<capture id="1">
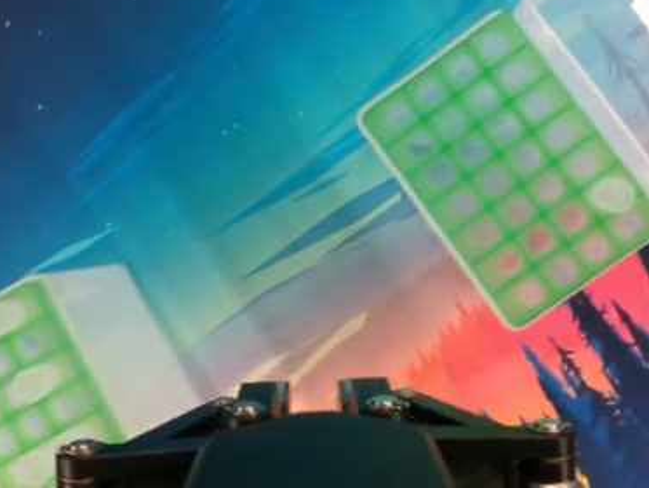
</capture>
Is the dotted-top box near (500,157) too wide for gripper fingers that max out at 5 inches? no
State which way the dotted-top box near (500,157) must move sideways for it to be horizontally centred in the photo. left
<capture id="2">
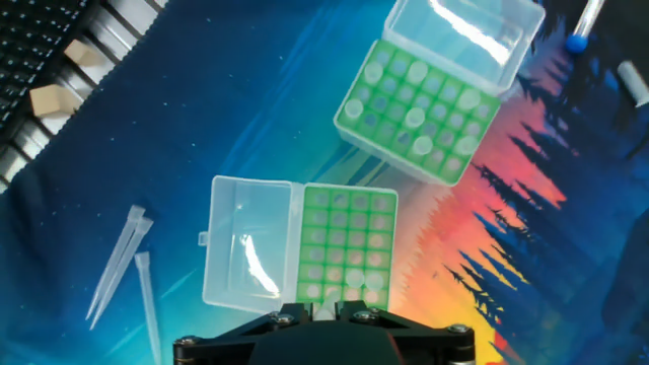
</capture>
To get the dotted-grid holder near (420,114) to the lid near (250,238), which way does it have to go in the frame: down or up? down
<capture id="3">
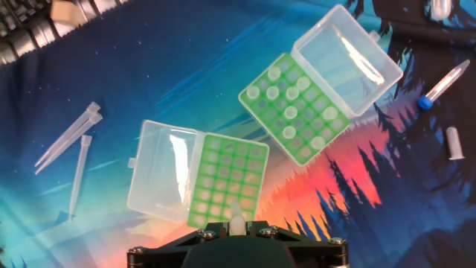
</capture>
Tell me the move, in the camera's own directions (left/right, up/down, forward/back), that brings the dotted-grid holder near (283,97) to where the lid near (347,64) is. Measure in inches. right by 4.8 inches, then up by 2.8 inches, then forward by 5.1 inches
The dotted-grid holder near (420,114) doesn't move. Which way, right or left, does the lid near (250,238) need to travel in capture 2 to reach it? right
